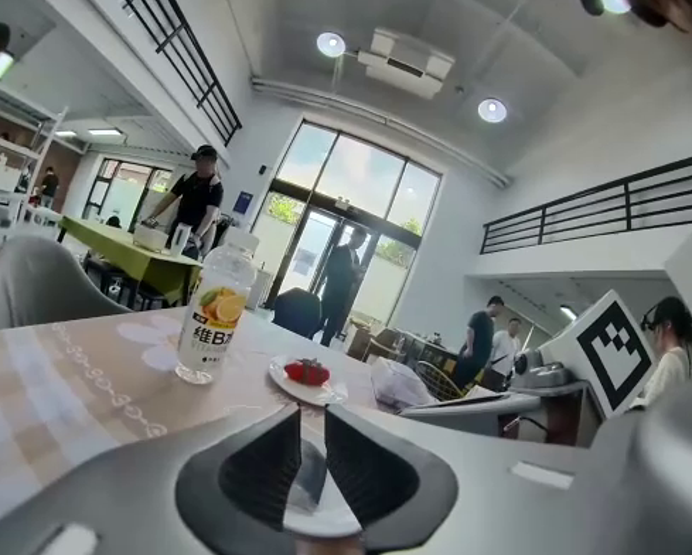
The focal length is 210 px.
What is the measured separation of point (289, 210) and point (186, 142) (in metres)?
2.32

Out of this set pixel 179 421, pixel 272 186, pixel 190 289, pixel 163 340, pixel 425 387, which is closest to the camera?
pixel 179 421

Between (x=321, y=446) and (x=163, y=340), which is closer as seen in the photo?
(x=321, y=446)

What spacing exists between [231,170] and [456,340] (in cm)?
603.3

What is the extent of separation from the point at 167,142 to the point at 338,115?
3.59m

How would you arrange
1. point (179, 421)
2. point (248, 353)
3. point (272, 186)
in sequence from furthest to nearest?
point (272, 186)
point (248, 353)
point (179, 421)

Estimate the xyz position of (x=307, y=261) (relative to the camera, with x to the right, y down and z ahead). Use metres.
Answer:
(-0.773, -0.341, 4.323)

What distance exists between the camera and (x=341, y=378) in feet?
1.42

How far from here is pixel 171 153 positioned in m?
3.38

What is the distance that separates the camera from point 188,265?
135.3 centimetres

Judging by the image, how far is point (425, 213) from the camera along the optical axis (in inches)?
183.65

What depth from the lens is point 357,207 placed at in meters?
4.49

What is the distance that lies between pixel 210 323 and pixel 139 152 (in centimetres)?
588.2

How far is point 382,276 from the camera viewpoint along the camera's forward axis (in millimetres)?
4528

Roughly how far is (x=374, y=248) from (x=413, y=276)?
1003 mm

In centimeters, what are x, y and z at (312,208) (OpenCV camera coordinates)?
(-68.5, -144.8, 438.3)

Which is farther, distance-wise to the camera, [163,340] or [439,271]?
[439,271]

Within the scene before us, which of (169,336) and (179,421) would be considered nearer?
(179,421)

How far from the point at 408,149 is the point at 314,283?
3.64 metres

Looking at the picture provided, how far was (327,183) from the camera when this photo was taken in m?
4.43

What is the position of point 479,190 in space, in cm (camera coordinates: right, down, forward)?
(316.6, -209.2, 467.8)

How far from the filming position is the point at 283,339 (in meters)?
0.52

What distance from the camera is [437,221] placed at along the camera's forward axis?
178.85 inches
